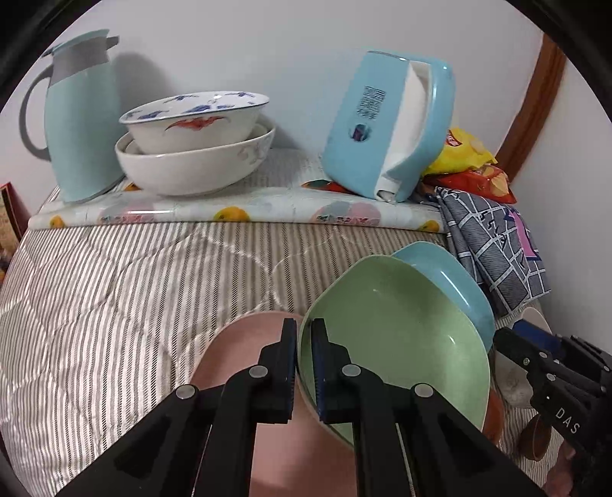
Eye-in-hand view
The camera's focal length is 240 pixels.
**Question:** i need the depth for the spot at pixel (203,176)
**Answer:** 19.3 centimetres

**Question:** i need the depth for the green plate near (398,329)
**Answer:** 16.0 centimetres

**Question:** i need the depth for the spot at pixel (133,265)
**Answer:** 18.4 centimetres

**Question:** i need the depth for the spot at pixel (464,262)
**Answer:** 24.5 centimetres

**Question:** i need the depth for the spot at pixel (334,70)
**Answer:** 27.0 centimetres

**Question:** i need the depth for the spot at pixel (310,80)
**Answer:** 28.0 centimetres

